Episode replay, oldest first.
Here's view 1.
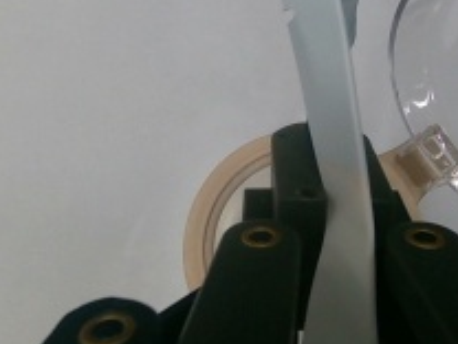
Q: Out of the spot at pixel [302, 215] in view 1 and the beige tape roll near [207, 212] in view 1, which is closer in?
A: The spot at pixel [302, 215] in view 1.
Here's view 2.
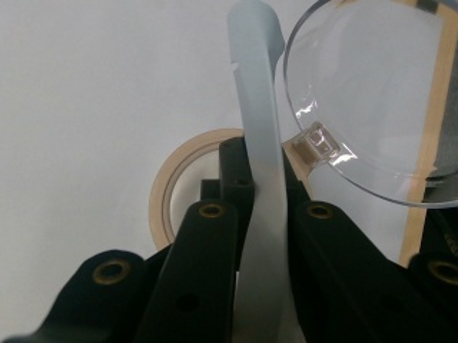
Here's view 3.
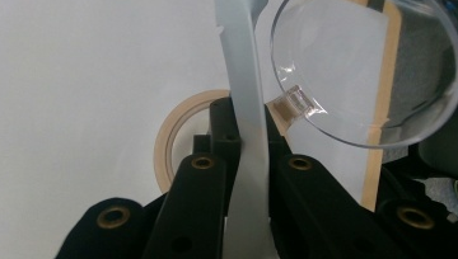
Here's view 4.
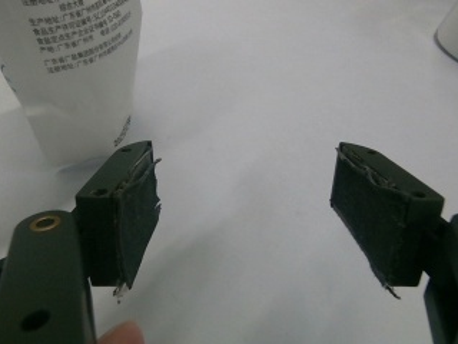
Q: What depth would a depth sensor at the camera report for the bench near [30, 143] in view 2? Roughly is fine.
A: 233 millimetres.
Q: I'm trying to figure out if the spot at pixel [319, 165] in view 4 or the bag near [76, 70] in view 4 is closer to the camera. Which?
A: The bag near [76, 70] in view 4.
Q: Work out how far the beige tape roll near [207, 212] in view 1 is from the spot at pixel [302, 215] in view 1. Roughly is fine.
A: 72 millimetres.
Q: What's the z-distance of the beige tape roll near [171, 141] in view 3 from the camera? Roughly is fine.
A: 153 millimetres.
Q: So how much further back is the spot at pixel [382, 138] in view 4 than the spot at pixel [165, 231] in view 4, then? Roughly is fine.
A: 59 millimetres.
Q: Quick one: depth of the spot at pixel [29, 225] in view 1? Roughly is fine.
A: 250 millimetres.
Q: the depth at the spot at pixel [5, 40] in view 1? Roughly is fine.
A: 268 millimetres.
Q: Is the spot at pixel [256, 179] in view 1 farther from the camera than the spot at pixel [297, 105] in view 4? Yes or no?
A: No.
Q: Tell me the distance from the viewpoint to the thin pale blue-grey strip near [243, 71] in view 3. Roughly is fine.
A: 100 millimetres.
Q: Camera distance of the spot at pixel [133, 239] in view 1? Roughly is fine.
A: 248 millimetres.
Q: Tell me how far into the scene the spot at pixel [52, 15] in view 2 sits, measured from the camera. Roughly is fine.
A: 246 millimetres.
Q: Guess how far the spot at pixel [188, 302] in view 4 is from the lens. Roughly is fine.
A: 124 millimetres.
